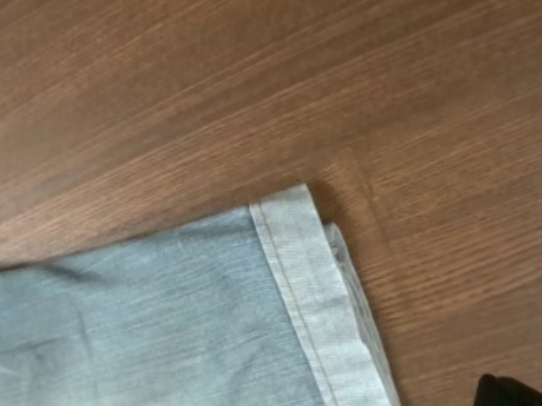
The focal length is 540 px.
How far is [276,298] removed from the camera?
30.5 centimetres

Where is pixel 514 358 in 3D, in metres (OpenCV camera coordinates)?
(0.123, 0.079, 0.287)

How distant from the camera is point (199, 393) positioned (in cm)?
32.2

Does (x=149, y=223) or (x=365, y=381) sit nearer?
(x=365, y=381)

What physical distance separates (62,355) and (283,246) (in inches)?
6.45

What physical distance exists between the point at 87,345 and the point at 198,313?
0.259 feet

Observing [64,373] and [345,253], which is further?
[64,373]

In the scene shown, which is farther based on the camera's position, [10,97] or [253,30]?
[10,97]

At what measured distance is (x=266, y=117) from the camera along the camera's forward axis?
30.9 cm

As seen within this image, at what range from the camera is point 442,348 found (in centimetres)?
29.4

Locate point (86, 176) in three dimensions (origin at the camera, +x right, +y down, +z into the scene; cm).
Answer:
(-11.7, -1.7, 33.3)

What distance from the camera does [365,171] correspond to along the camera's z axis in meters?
0.300

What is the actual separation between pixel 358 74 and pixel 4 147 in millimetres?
230

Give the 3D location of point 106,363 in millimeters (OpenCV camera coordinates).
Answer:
(-104, 101, 333)

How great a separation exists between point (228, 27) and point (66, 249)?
0.171m

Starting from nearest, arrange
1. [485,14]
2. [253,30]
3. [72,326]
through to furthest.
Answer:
[485,14] < [253,30] < [72,326]

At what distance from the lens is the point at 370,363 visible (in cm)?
29.5

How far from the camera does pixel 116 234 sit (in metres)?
0.331

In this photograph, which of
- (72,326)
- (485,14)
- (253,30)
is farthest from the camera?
(72,326)

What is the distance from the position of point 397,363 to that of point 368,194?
92mm

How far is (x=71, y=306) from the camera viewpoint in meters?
0.337

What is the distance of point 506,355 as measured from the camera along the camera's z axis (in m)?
0.287

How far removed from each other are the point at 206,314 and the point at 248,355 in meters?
0.033
